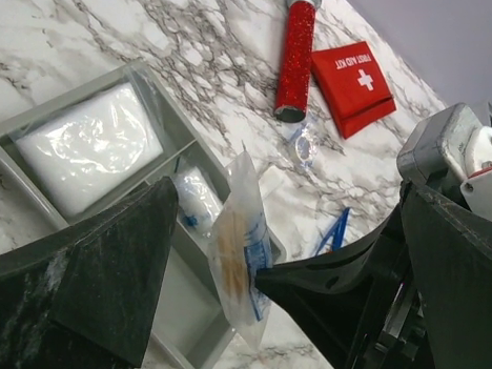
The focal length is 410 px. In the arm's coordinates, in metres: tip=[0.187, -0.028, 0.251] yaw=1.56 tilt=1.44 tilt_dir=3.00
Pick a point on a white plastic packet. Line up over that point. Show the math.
White plastic packet: at (240, 244)
Going straight down, the gripper lands at: (64, 278)
Error right in the picture ≈ 0.057 m
Error up in the picture ≈ 0.011 m
Picture right, in the arm's axes = (cos(yaw), sin(yaw)) = (cos(1.56), sin(1.56)) = (0.011, 1.000)
Picture up, in the arm's axes = (-sin(yaw), cos(yaw)) = (-1.000, 0.011)
Move = error right * picture right + error up * picture up = 0.057 * (0.011, 1.000) + 0.011 * (-1.000, 0.011) = (-0.010, 0.057) m
Goal = tip + move = (0.187, -0.028) + (-0.010, 0.057) = (0.177, 0.029) m
Length of the move = sqrt((-0.010)^2 + 0.057^2) = 0.058 m
Lined up before the move (within 0.02 m)? 0.058 >= 0.02, so no
